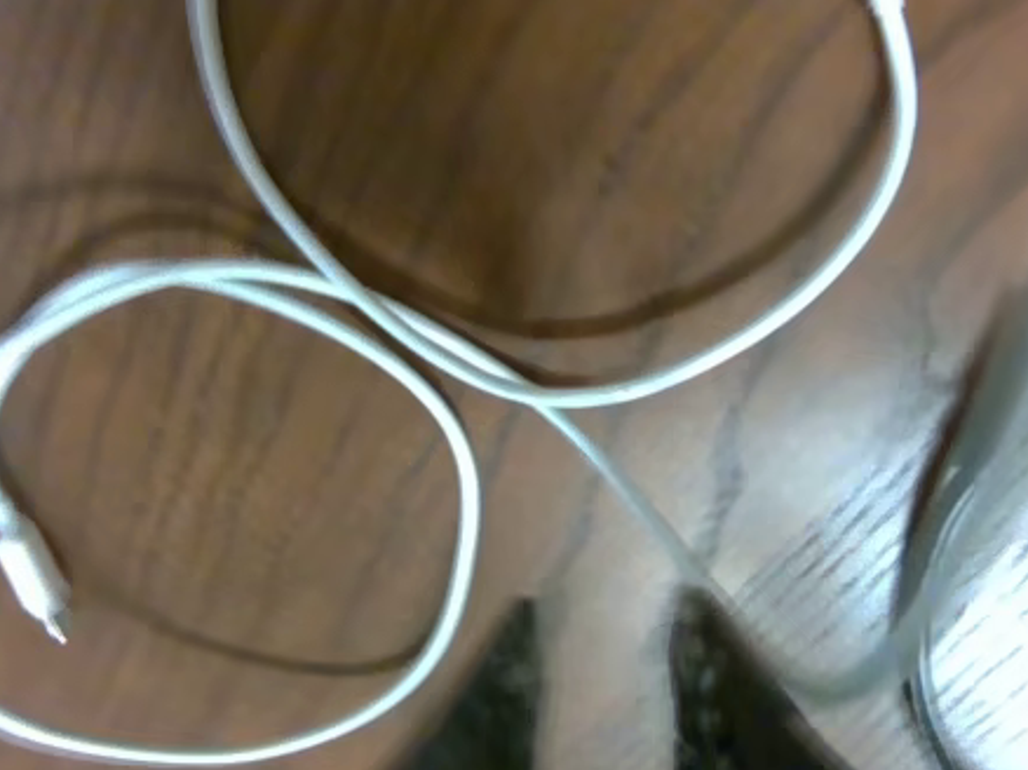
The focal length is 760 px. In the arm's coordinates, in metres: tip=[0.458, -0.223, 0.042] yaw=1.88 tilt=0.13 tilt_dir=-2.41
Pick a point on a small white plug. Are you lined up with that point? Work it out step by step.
Small white plug: at (38, 583)
Where the gripper would land: (606, 505)
Offset right in the picture ≈ -0.118 m
Offset up in the picture ≈ -0.023 m
Picture right, in the arm's axes = (cos(yaw), sin(yaw)) = (cos(1.88), sin(1.88)) = (-0.304, 0.953)
Picture up, in the arm's axes = (-sin(yaw), cos(yaw)) = (-0.953, -0.304)
Move = offset right × picture right + offset up × picture up = -0.118 × (-0.304, 0.953) + (-0.023) × (-0.953, -0.304) = (0.058, -0.105) m
New position = tip + move = (0.458, -0.223) + (0.058, -0.105) = (0.516, -0.328) m
Distance to move = √(0.058² + (-0.105)²) = 0.120 m
Lined up (within 0.02 m)? 0.120 ≥ 0.02, so no
